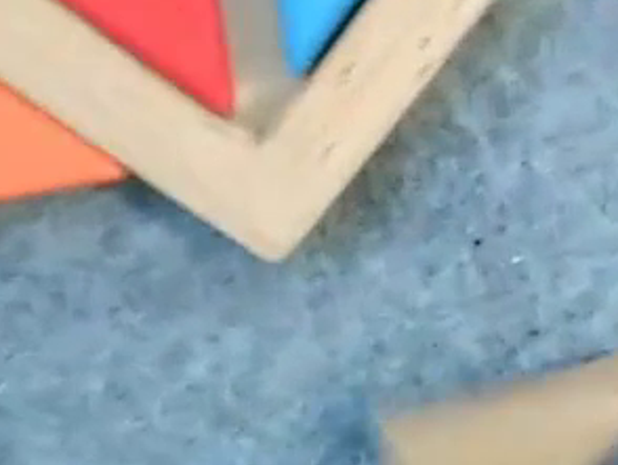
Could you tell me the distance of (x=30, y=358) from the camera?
0.11 m

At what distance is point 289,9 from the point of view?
8.9cm

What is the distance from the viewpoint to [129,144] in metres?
0.09

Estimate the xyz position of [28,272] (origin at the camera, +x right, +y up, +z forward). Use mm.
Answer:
(-31, -4, 106)

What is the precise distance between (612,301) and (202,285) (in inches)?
1.86

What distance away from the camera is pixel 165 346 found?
11.0 cm

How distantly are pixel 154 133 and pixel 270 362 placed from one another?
32 mm

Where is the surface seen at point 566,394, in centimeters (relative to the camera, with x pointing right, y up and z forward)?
(3.0, -1.9, 11.0)

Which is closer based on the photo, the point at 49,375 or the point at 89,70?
the point at 89,70

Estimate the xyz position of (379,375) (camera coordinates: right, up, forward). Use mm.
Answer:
(8, -17, 112)

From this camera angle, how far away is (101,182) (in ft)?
0.31

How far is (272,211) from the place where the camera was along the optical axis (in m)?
0.10

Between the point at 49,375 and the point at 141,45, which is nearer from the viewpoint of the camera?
the point at 141,45

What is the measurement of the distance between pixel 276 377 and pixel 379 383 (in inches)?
0.49

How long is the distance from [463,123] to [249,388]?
3.9 cm

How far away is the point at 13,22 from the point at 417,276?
0.05m

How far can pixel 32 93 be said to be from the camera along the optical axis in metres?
0.09

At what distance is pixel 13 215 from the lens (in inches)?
4.06

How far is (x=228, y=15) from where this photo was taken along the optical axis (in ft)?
0.29

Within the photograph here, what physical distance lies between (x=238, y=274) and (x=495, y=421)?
0.112 ft
